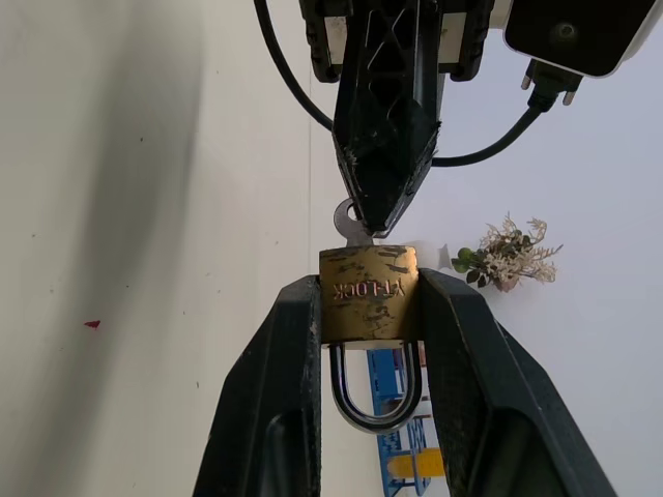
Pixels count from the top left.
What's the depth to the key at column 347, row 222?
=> I'd estimate 11.7 cm.
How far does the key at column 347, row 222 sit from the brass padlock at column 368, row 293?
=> Roughly 2.8 cm in a straight line.
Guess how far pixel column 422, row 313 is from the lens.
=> 9.6 cm.
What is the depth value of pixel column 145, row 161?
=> About 21.0 cm from the camera.
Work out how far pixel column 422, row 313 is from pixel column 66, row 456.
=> The distance is about 13.0 cm.
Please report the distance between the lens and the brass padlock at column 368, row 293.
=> Close to 9.5 cm.
